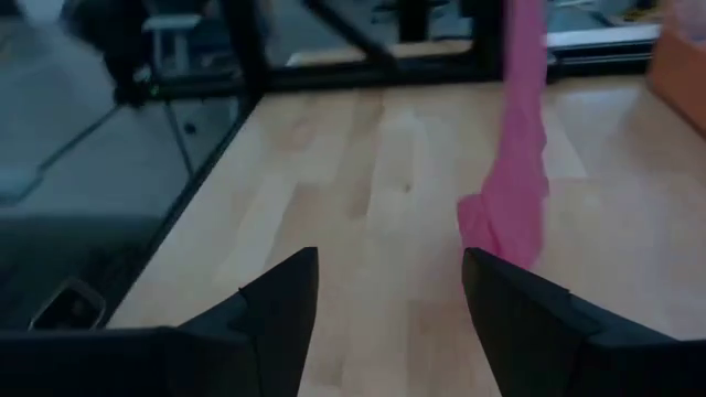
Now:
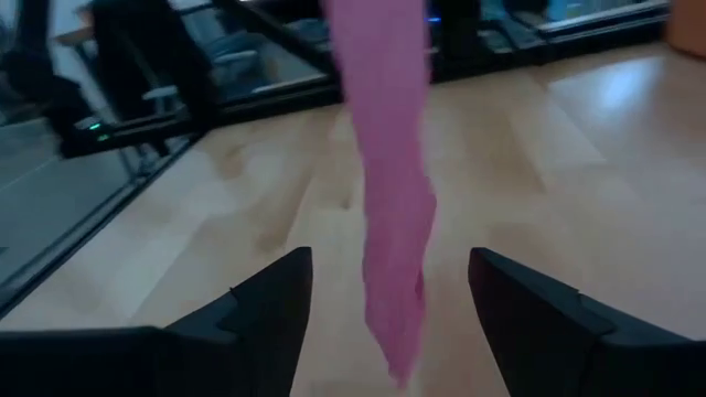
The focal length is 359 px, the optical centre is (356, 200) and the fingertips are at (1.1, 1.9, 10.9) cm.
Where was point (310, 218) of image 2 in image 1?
[382, 196]
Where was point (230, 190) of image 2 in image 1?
[308, 162]
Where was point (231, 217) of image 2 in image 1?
[317, 187]
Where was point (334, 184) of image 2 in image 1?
[395, 169]
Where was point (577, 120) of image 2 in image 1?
[571, 139]
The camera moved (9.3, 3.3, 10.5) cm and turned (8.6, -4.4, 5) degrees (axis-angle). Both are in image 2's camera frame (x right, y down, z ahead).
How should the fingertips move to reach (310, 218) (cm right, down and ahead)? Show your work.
Match in image 1: (382, 196)
Lens distortion: small
With the camera's turn undone = (382, 196) rotated by (-8.6, 4.4, -5) degrees = (412, 247)
Shift in x = 412 − 310 = 102 px
Pixels from centre = 412 − 356 = 56 px
Depth = (focal length × move right − pixels from centre × move ahead) ÷ shift = (359 × 9.3 − 56 × 10.5) ÷ 102 = (3338.7 − 588) ÷ 102 = 2750.7 ÷ 102 = 27.0 cm
Right of the camera = (x − centre x) × depth ÷ focal length = (310 − 356) × 27.0 ÷ 359 = -3.5 cm
Down from the camera = (y − centre y) × depth ÷ focal length = (218 − 200) × 27.0 ÷ 359 = 1.4 cm
From the fingertips = (right, down, depth) − fingertips = (-3.5, 1.4, 27.0) − (1.1, 1.9, 10.9) = (-4.6, -0.5, 16.1) cm
Is that point where the fingertips would close? no
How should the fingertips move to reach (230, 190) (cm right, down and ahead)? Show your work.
Match in image 1: (308, 162)
Lens distortion: small
With the camera's turn undone = (308, 162) rotated by (-8.6, 4.4, -5) degrees = (335, 219)
Shift in x = 335 − 230 = 105 px
Pixels from centre = 335 − 356 = -21 px
Depth = (focal length × move right − pixels from centre × move ahead) ÷ shift = (359 × 9.3 − (-21) × 10.5) ÷ 105 = (3338.7 − (-220.5)) ÷ 105 = 3559.2 ÷ 105 = 33.9 cm
Right of the camera = (x − centre x) × depth ÷ focal length = (230 − 356) × 33.9 ÷ 359 = -11.9 cm
Down from the camera = (y − centre y) × depth ÷ focal length = (190 − 200) × 33.9 ÷ 359 = -0.9 cm
From the fingertips = (right, down, depth) − fingertips = (-11.9, -0.9, 33.9) − (1.1, 1.9, 10.9) = (-13.0, -2.8, 23.0) cm
Is that point where the fingertips would close? no
